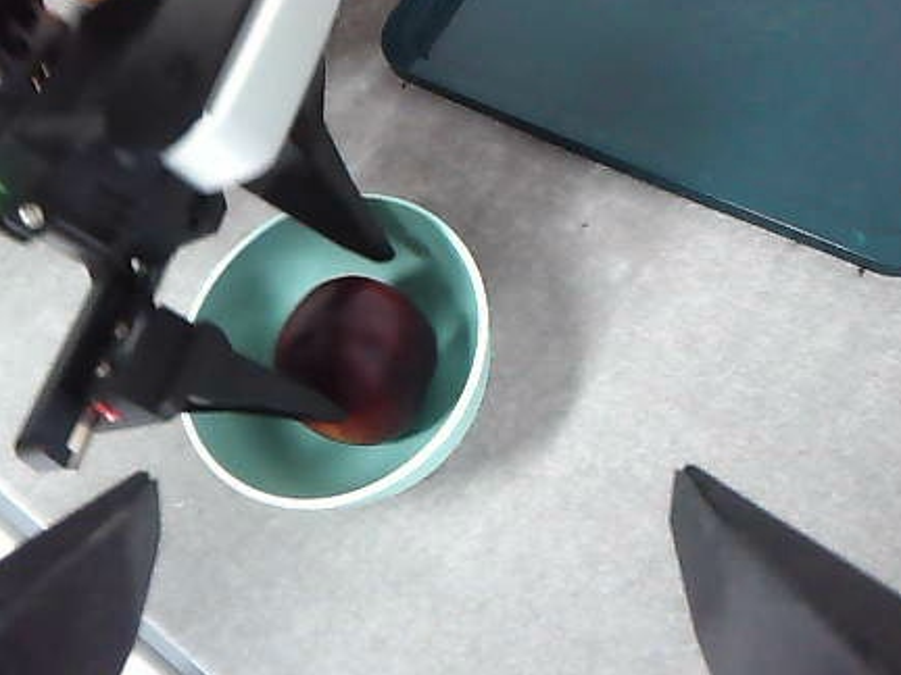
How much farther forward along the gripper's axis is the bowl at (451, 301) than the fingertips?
It's 23.1 centimetres.
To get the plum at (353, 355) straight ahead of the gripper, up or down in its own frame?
For pointing at the plum at (353, 355), the required vertical shift in the gripper frame is down.
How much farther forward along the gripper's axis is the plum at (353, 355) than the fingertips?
It's 18.8 centimetres.
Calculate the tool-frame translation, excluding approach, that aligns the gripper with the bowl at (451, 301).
Move the gripper 1.4 centimetres right and 6.9 centimetres down.
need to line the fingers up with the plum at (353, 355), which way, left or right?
Left!
